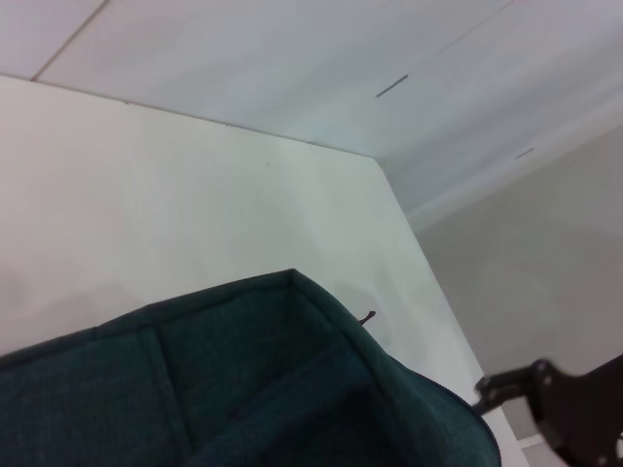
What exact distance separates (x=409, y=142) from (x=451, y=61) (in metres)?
0.241

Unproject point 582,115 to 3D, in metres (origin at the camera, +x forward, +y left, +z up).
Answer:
(1.175, -0.543, 0.239)

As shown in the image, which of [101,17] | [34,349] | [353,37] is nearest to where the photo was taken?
[34,349]

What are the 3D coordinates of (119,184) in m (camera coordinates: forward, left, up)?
(0.449, 0.140, 0.039)

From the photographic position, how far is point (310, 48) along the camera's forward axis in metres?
0.533

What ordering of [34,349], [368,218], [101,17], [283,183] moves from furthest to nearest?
[368,218], [283,183], [101,17], [34,349]

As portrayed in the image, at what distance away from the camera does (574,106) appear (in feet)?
3.552

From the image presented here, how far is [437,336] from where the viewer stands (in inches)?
31.83

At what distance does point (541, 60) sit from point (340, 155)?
0.292 meters

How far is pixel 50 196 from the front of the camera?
1.288 feet

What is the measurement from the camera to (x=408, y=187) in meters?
1.183

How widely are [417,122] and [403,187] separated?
0.341 meters

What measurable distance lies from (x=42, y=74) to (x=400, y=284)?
509 millimetres

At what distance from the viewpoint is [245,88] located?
557mm

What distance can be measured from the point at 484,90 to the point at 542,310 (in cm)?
92.9

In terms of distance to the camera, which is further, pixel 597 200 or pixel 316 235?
pixel 597 200

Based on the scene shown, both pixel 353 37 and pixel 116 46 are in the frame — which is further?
pixel 353 37

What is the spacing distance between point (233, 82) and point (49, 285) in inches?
10.27

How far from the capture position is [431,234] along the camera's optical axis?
5.501 ft

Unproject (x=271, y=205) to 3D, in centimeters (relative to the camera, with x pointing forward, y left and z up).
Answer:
(61.3, 3.6, 3.2)

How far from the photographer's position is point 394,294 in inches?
29.78

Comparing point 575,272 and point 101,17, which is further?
point 575,272

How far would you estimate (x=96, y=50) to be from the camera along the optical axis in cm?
42.2
